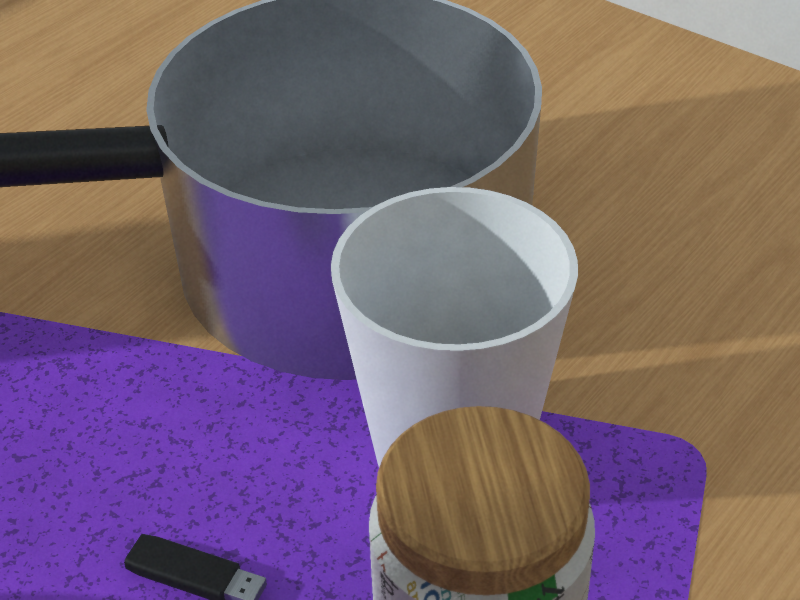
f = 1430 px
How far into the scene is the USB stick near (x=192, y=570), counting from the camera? 53.7 cm.
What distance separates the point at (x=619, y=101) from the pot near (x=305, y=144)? 17.4 cm.
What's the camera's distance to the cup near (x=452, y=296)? 57.6 cm.
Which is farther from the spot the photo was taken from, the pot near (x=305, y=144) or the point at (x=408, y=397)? The pot near (x=305, y=144).
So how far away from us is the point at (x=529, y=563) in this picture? 39.7 cm.
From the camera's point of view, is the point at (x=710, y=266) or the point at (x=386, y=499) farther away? The point at (x=710, y=266).
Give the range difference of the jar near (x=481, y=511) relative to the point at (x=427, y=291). -16.4 cm.
